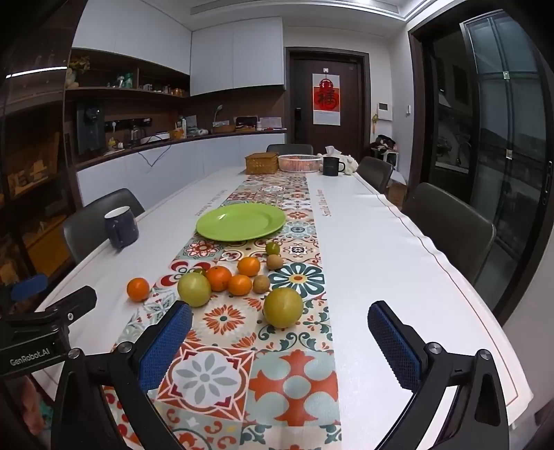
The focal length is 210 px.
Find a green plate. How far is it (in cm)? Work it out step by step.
Location: (235, 222)
Opposite edges: (196, 227), (285, 216)
Apparent span = √((285 - 196)² + (227 - 216)²) = 90 px
True span ≈ 21.7 cm
Distance from the camera = focal length × true span / apparent span = 210 × 21.7 / 90 = 50.6 cm
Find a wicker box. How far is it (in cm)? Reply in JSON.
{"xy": [258, 163], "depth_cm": 108.0}
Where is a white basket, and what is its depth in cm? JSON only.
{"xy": [289, 163], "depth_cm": 112.2}
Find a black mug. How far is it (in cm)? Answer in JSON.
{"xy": [122, 230], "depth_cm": 42.3}
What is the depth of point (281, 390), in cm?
17.9
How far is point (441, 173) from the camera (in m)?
1.632
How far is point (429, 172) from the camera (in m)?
1.616
